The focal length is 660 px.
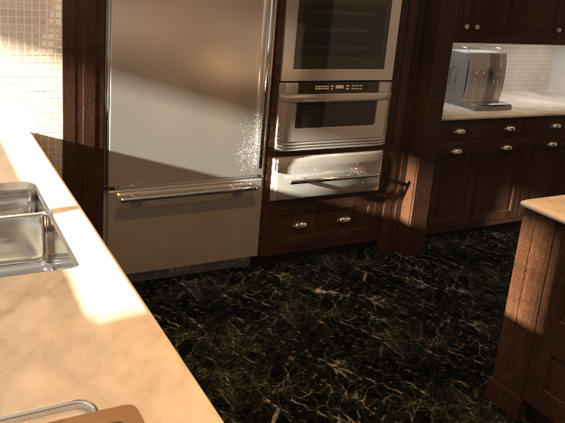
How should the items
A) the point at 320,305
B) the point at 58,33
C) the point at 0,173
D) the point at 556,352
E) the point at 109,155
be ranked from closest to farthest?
the point at 0,173 < the point at 556,352 < the point at 58,33 < the point at 109,155 < the point at 320,305

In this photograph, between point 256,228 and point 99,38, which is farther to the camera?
point 256,228

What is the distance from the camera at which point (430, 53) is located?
3.92 metres

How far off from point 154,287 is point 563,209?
6.92 feet

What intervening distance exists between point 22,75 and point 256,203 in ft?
4.77

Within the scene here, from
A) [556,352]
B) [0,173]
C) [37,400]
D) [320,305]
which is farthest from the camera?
[320,305]

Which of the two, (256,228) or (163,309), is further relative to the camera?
(256,228)

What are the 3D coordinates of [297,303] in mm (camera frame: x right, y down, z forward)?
(79, 489, 3640)

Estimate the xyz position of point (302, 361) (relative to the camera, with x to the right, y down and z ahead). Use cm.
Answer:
(9, 68, 312)

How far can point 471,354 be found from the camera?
131 inches

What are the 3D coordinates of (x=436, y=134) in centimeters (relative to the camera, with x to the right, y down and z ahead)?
(96, -48, 413)

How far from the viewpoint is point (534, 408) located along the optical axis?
9.43 ft

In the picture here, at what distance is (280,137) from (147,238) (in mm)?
909

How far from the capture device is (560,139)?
4840 mm

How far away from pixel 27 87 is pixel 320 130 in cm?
162

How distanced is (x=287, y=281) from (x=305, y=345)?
67 centimetres

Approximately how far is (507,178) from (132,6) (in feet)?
9.59

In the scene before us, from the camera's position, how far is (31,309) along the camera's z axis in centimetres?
156

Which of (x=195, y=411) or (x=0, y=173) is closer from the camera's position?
(x=195, y=411)

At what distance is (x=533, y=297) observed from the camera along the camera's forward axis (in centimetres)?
272

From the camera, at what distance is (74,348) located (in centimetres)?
143

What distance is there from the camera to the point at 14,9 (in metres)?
2.81

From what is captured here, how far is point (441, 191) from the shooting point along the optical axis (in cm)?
444
